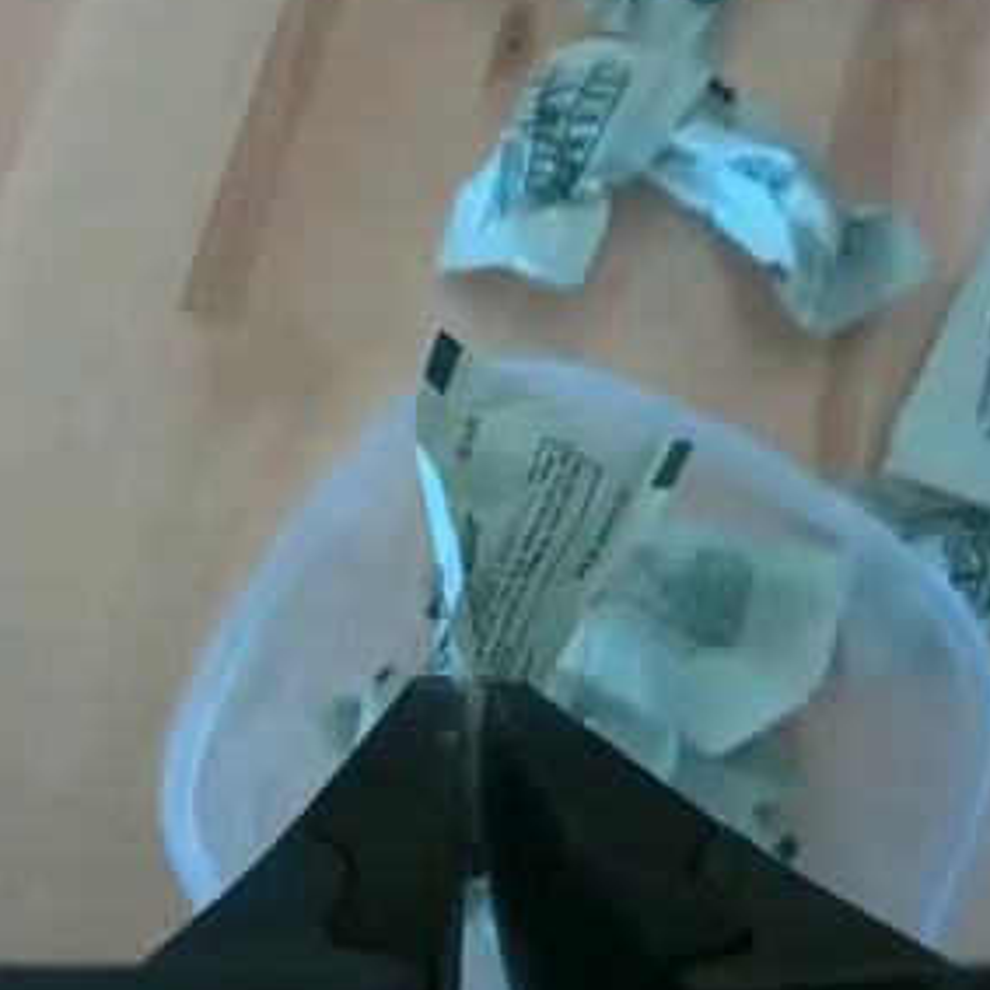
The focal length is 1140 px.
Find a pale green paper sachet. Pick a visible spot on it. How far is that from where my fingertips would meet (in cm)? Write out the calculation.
Where the fingertips would meet: at (475, 729), depth ~ 11.0 cm
Pale green paper sachet: at (844, 260), depth ~ 18.2 cm
Ahead = object depth - fingertip depth = 18.2 - 11.0 = 7.2 cm
Right of the fingertips ~ 6.6 cm
Down from the fingertips ~ -6.3 cm
Distance = sqrt(ahead**2 + right**2 + down**2) = sqrt(7.2**2 + 6.6**2 + (-6.3)**2) = 11.6 cm
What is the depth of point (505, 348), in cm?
20.1
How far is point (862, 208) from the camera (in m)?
0.182
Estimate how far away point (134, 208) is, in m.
0.220
